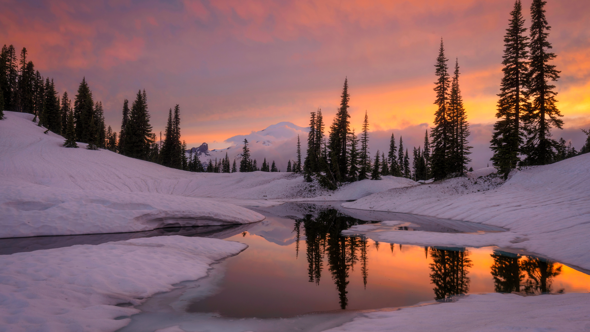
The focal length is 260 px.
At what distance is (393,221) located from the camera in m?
21.4

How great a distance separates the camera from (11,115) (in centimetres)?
5378

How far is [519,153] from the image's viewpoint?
91.0 feet

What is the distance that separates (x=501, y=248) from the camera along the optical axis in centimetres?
1198

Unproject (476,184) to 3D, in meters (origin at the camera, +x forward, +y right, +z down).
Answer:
(29.48, 20.57, 2.07)

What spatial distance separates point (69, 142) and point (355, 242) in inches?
2068

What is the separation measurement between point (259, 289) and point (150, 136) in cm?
7309

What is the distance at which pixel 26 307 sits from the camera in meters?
4.69

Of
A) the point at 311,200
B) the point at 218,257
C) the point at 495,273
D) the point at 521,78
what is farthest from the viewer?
the point at 311,200

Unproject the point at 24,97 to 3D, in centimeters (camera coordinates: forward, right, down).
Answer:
(6994, -7292, -1839)

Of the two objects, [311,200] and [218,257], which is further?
[311,200]

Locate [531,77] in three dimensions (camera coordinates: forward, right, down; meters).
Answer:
(28.31, 25.82, -9.64)

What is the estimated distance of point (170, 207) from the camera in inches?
682

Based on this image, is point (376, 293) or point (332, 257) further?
point (332, 257)

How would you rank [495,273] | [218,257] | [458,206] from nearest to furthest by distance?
[495,273] → [218,257] → [458,206]

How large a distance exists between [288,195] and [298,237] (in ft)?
116

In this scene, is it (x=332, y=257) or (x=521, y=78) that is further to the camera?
(x=521, y=78)

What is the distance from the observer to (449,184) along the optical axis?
32156 mm

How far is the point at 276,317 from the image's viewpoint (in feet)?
19.1

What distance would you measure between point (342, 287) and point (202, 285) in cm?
415

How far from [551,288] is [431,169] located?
4550 centimetres

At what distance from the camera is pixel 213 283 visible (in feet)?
25.6

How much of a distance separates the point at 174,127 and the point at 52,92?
1093 inches
